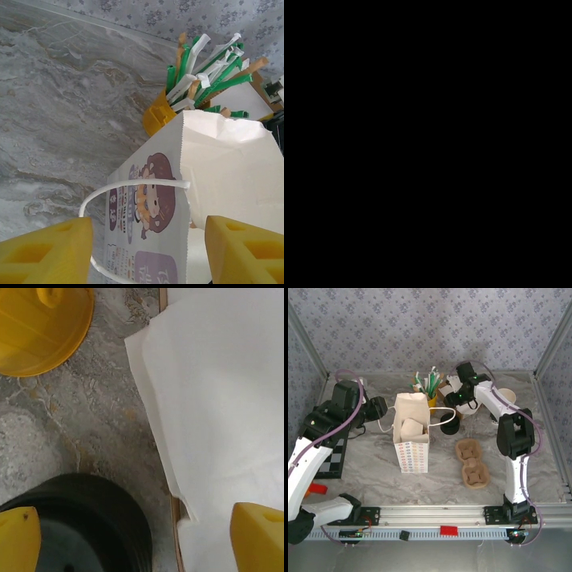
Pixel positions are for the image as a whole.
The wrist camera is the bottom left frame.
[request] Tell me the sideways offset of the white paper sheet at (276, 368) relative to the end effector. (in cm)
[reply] right by 7.5 cm
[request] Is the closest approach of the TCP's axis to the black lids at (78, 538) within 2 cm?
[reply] no
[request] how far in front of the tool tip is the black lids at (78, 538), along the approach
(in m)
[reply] ~0.025 m
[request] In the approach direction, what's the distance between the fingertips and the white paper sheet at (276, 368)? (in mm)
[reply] ~85 mm
